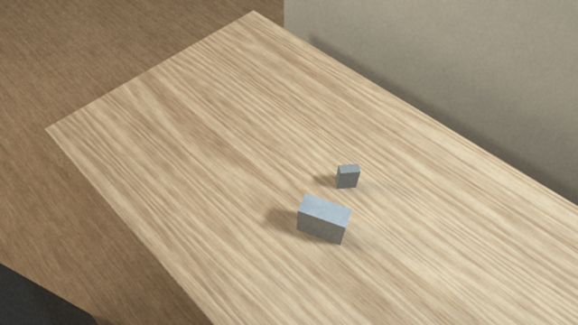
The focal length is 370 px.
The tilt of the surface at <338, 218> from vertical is 90 degrees.
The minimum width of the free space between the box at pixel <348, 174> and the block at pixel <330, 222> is 7 cm.
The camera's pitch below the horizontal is 55 degrees.
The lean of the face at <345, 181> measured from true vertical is 0 degrees.
